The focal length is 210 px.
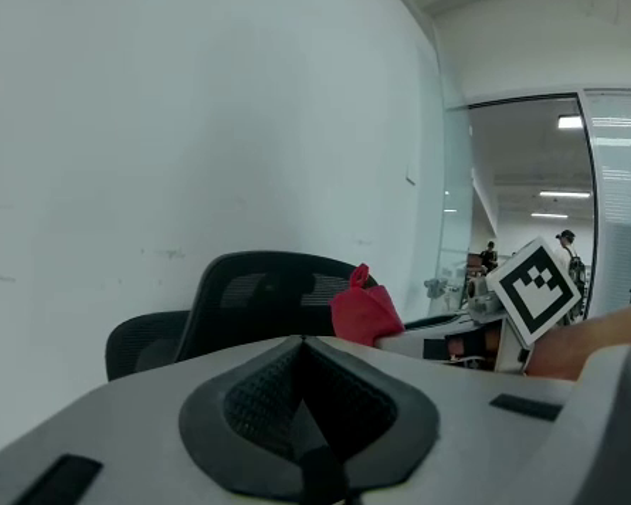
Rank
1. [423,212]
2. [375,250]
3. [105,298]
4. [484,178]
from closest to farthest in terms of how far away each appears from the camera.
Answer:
[105,298]
[375,250]
[423,212]
[484,178]

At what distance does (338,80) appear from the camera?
1.583 feet

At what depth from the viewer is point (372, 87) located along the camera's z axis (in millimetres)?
584

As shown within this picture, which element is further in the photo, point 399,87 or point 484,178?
point 484,178

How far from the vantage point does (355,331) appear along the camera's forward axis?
0.738 ft

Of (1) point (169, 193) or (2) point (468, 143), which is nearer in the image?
(1) point (169, 193)

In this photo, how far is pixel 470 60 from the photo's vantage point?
1179mm

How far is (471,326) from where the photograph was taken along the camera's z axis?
0.542ft

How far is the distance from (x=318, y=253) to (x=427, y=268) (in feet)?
2.39

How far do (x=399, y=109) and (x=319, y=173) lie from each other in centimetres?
53.3

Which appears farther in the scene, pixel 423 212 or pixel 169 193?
pixel 423 212

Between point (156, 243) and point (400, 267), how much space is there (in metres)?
0.78

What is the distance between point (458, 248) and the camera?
115.0cm

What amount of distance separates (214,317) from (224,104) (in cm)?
35.6

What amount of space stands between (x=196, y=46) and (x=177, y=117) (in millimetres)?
153

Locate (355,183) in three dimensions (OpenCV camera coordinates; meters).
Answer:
(0.112, -0.189, 0.570)

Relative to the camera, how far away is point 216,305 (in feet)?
0.76

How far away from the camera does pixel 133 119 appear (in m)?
0.22

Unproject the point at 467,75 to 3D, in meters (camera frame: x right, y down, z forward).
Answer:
(1.281, -1.398, 1.218)

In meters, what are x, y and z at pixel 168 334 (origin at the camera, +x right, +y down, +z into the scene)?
(-0.211, 0.124, 0.264)

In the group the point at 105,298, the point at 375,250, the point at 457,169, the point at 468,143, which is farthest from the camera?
the point at 468,143

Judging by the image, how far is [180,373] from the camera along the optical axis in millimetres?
65

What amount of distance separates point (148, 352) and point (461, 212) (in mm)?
1496
